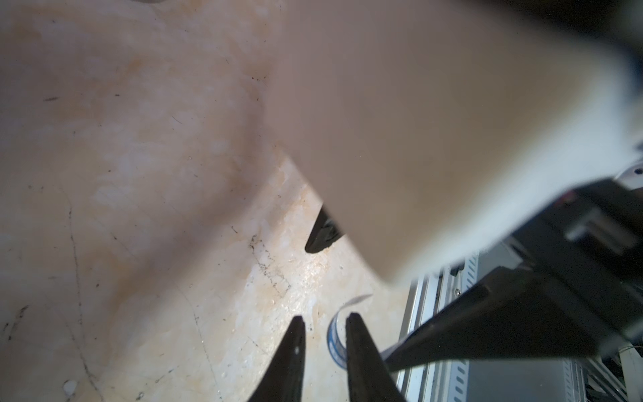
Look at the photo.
> How far from the camera would you say the surface at (x=195, y=293) is, in m? Leave out the unit.
0.170
> Distance, the surface at (x=73, y=381) to the surface at (x=80, y=84), in m? Leave out the unit.
0.182
> Which one is less deep in the scene, the surface at (x=220, y=29) or the surface at (x=518, y=334)?
surface at (x=518, y=334)
> How much distance separates the camera from the surface at (x=73, y=381), in m? Leave out the unit.
0.130
> Does the surface at (x=80, y=84) lie beyond 0.3 m of the camera? Yes or no?
No
> Can you estimate how far the surface at (x=518, y=334) is from the surface at (x=97, y=148), in m? Leave out the unit.
0.250
